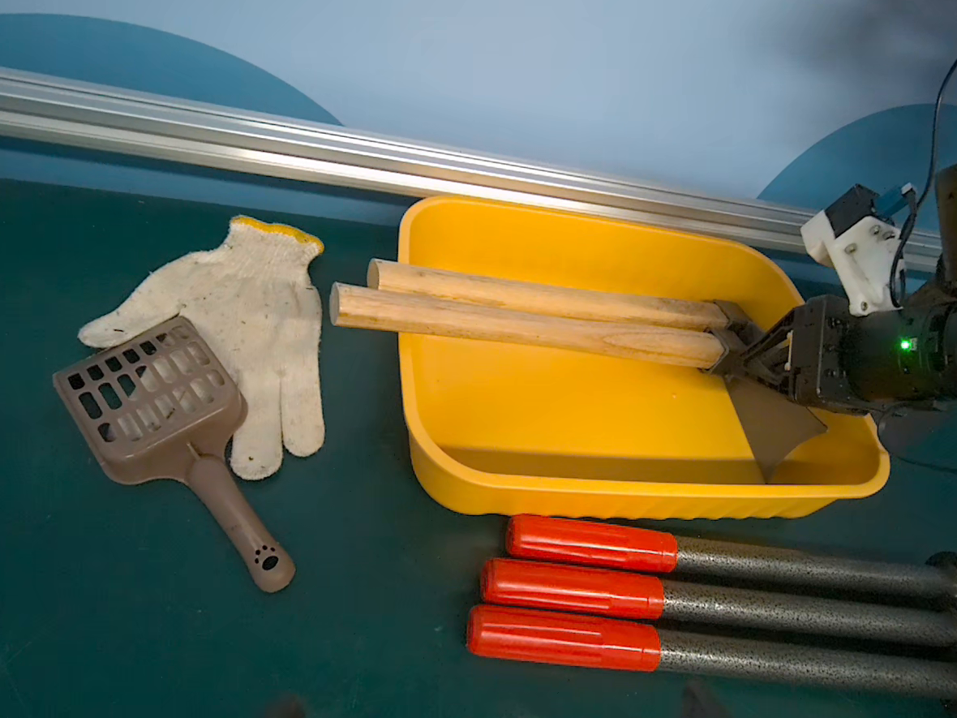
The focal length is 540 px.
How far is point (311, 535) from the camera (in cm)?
32.3
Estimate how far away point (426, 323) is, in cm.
34.1
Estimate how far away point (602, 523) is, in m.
0.36
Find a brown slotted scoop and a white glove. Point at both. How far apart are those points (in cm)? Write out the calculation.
Brown slotted scoop: pixel (155, 403), depth ≈ 31.8 cm
White glove: pixel (242, 289), depth ≈ 39.9 cm
Difference in the image plane ≈ 7.7 cm
Depth difference = 39.9 - 31.8 = 8.1 cm
Distance = sqrt(difference in the image plane^2 + depth difference^2) = sqrt(7.7^2 + 8.1^2) = 11.2 cm
